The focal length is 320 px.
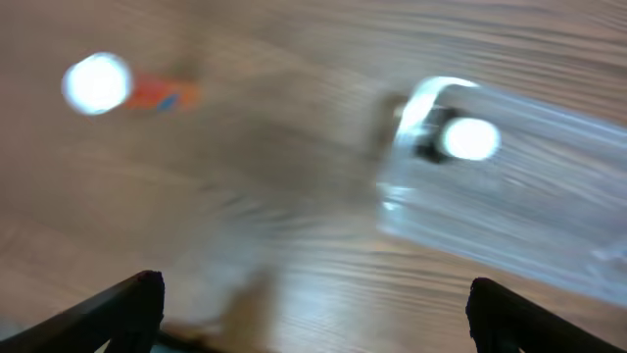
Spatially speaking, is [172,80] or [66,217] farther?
[66,217]

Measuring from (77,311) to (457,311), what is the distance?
0.407 m

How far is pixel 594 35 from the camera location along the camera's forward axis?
0.321 meters

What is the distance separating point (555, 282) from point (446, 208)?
0.165 m

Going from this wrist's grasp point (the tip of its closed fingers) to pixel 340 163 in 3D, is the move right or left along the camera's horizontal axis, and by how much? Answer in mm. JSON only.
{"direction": "right", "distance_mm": 28}

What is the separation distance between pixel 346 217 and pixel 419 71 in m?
0.175

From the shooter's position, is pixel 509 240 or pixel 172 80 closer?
pixel 172 80

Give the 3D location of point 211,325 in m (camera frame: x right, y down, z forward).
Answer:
(-0.128, 0.181, 0.389)

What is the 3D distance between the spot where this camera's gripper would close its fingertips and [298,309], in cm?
31.5

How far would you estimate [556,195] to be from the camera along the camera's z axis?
1.157ft

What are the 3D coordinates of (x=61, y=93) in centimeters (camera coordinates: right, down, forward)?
(-27.5, -9.1, 34.1)

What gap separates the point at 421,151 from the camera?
1.135 ft

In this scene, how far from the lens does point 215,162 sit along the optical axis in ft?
1.155

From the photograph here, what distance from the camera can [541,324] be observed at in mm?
66

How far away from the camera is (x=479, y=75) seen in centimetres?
33.0

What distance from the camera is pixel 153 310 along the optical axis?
3.56 inches

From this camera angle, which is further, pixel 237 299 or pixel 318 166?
pixel 237 299

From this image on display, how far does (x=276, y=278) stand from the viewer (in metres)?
0.377

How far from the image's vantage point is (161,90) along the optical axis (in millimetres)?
338

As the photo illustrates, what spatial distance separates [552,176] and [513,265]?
11.0cm

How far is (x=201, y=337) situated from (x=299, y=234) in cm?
18.3

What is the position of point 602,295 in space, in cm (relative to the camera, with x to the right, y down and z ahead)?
(34.0, 14.0, 37.4)

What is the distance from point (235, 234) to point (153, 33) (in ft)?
0.761

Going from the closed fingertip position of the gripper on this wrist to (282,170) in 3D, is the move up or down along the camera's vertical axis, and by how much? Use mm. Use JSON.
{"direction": "up", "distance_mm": 42}

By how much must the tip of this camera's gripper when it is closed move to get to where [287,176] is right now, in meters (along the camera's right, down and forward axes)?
(-0.030, -0.036, 0.258)
